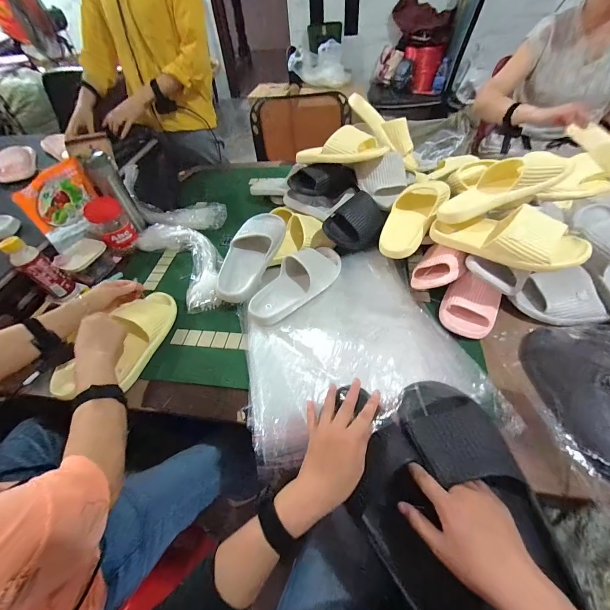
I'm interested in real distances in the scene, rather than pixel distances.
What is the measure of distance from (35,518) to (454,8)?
8.232ft

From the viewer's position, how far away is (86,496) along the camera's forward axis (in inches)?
13.27

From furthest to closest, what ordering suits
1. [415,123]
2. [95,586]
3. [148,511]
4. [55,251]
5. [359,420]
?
[415,123], [55,251], [148,511], [95,586], [359,420]

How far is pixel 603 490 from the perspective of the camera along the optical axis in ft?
1.324

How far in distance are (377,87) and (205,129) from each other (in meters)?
1.469

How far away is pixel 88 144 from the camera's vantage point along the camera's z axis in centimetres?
76.3

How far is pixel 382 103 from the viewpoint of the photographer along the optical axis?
1973 mm

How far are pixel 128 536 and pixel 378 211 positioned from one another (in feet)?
2.605

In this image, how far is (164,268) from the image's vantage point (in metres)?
0.790

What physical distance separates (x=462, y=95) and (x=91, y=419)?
2.336 m

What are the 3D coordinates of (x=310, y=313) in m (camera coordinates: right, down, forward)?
(0.010, 0.017, 0.603)

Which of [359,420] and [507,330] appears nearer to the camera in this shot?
[359,420]

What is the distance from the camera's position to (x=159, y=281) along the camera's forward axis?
2.501 feet

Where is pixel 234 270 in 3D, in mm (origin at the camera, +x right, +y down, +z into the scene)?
(-159, -79, 680)

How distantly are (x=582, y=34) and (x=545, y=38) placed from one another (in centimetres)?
9.3

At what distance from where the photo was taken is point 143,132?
1.011m

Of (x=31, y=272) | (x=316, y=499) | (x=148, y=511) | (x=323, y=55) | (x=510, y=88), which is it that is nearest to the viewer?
(x=316, y=499)

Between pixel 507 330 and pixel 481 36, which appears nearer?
pixel 507 330

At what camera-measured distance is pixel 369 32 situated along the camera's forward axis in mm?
1877

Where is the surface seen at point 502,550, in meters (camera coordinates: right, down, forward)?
(0.182, 0.226, 0.276)

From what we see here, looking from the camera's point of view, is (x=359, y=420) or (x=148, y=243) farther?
(x=148, y=243)

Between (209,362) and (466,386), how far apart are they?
46.4cm

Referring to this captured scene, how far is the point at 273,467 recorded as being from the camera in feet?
1.512
